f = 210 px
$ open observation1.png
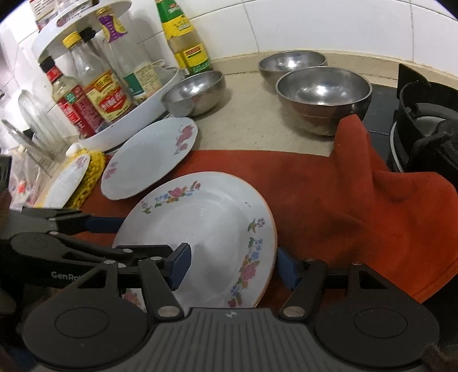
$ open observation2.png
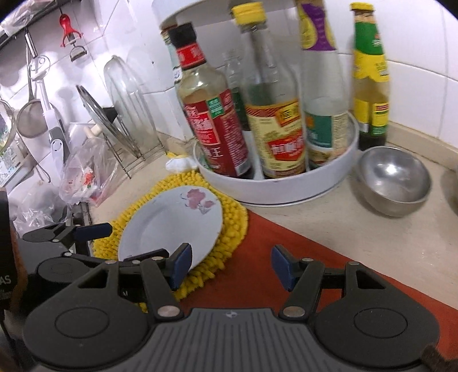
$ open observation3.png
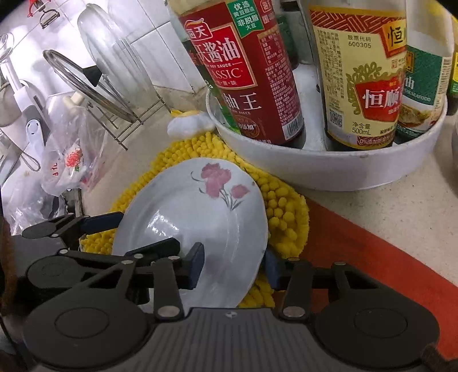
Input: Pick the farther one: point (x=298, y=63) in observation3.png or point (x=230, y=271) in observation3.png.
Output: point (x=298, y=63) in observation3.png
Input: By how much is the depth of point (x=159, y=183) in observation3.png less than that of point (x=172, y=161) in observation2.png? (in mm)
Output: 180
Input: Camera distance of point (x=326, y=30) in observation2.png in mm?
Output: 157
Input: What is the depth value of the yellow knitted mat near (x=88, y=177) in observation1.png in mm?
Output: 334
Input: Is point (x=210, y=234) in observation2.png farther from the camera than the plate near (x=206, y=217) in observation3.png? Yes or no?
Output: yes
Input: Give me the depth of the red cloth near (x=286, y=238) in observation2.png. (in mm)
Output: 263
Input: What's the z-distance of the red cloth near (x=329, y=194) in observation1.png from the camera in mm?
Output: 165
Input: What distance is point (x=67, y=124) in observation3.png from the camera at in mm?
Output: 301
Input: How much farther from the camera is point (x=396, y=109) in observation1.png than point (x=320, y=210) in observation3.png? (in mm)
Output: 45
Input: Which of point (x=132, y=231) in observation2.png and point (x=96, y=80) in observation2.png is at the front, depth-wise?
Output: point (x=132, y=231) in observation2.png
